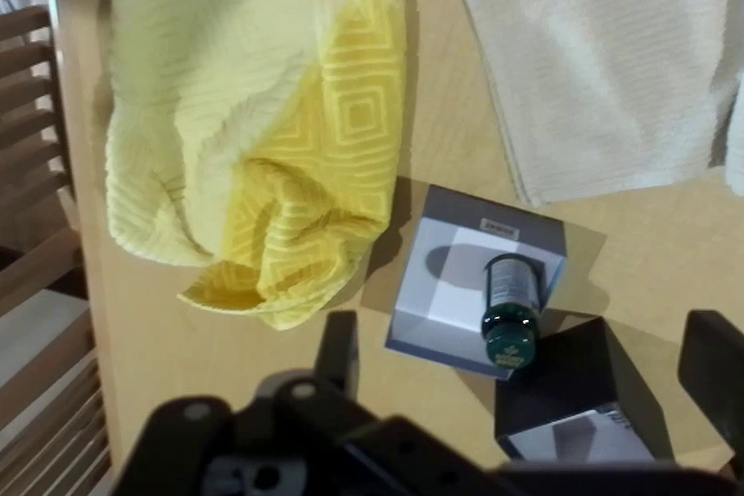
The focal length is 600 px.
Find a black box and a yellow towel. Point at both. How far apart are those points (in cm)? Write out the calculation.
Black box: at (575, 389), depth ≈ 53.6 cm
Yellow towel: at (260, 146), depth ≈ 49.9 cm
Offset in the image plane ≈ 34.3 cm
Depth offset = 53.6 − 49.9 = 3.7 cm
Total distance = √(offset in the image plane² + depth offset²) = √(34.3² + 3.7²) = 34.5 cm
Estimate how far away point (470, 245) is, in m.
0.500
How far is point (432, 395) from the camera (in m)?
0.685
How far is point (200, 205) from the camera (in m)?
0.544
